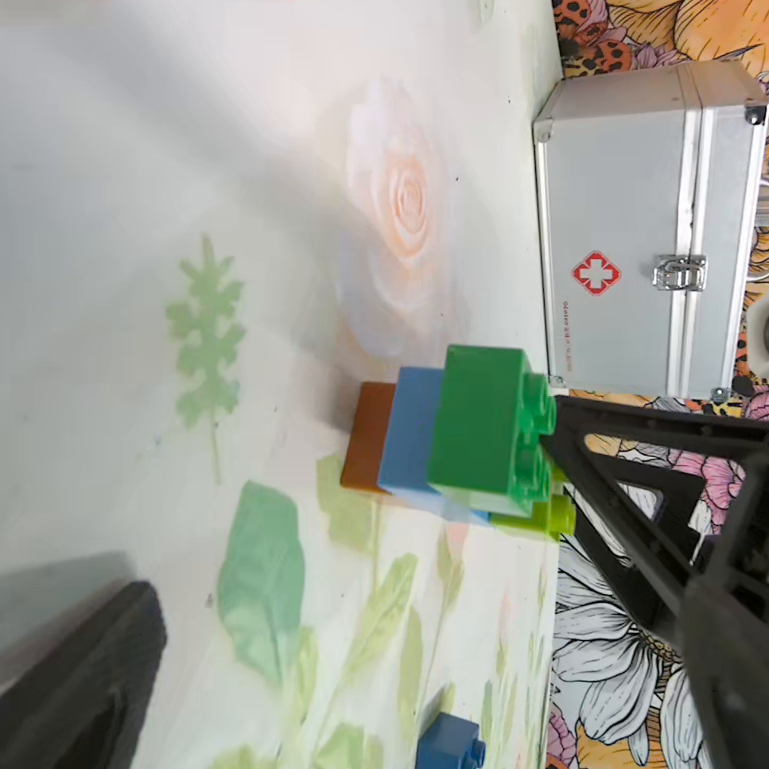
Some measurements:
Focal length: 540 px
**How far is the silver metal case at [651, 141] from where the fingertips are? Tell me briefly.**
I estimate 38.8 centimeters.

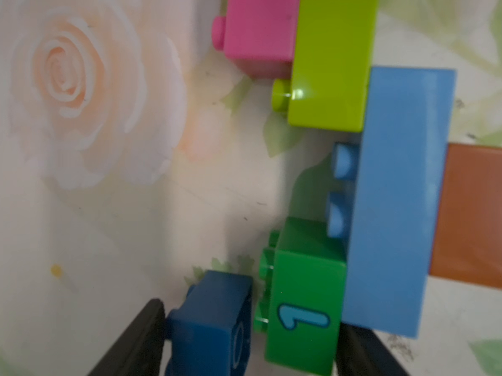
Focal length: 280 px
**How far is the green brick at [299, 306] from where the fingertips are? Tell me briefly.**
I estimate 2.2 centimeters.

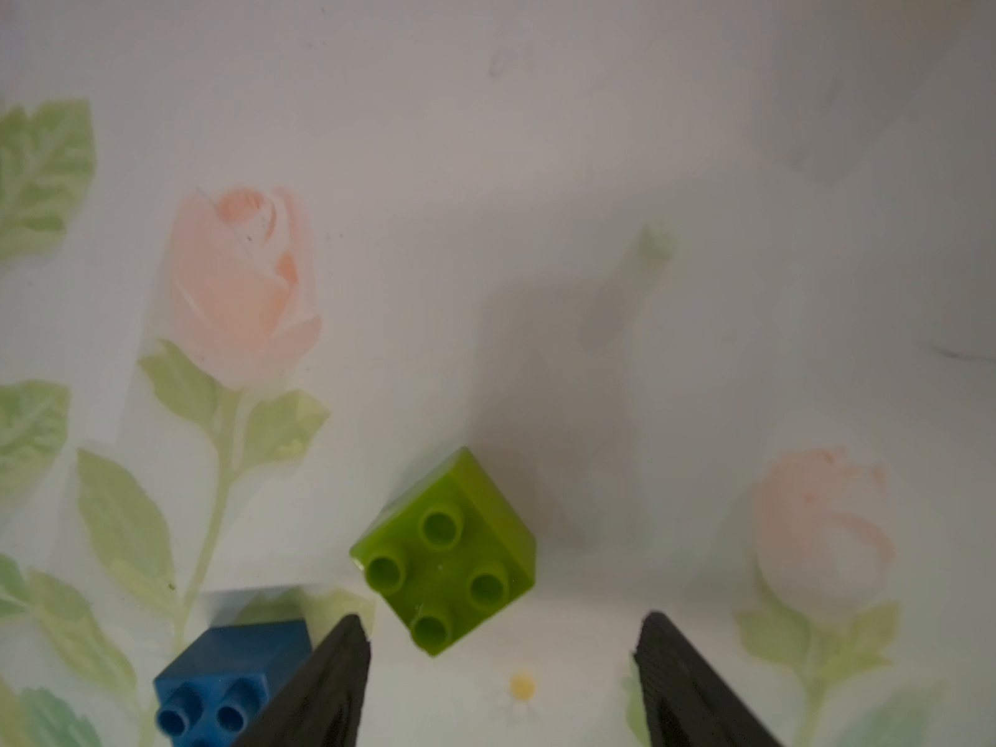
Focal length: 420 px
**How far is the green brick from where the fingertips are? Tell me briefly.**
I estimate 2.1 centimeters.

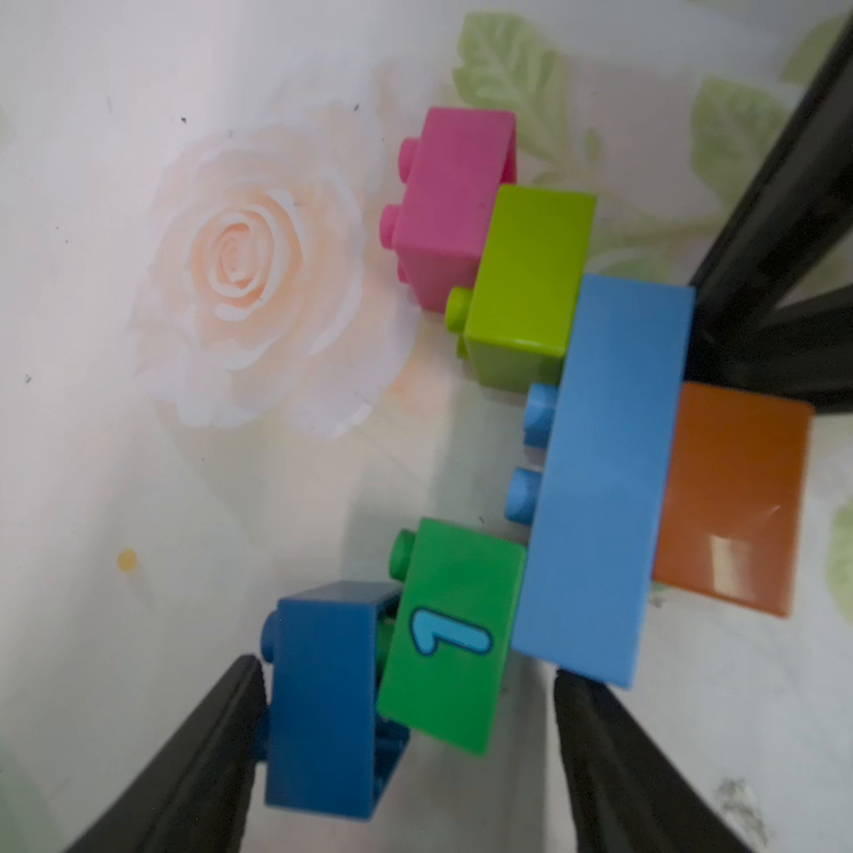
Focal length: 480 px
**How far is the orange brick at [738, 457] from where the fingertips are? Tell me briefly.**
I estimate 7.1 centimeters.

